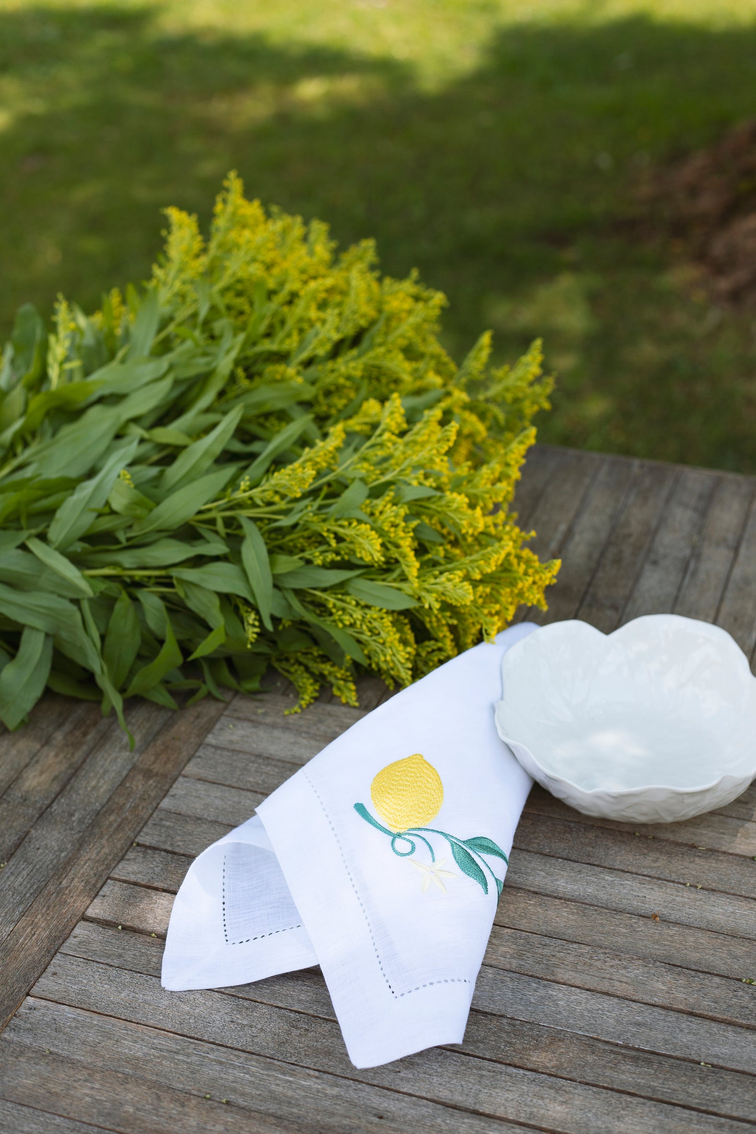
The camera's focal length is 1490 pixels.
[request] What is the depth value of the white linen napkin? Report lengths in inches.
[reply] 35.3
